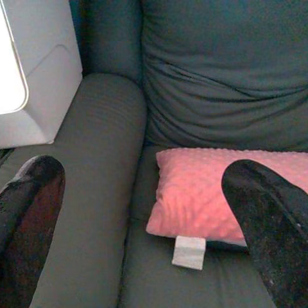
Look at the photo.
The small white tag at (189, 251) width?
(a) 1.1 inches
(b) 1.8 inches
(b) 1.8 inches
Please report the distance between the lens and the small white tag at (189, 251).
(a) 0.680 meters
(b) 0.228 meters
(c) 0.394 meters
(c) 0.394 meters
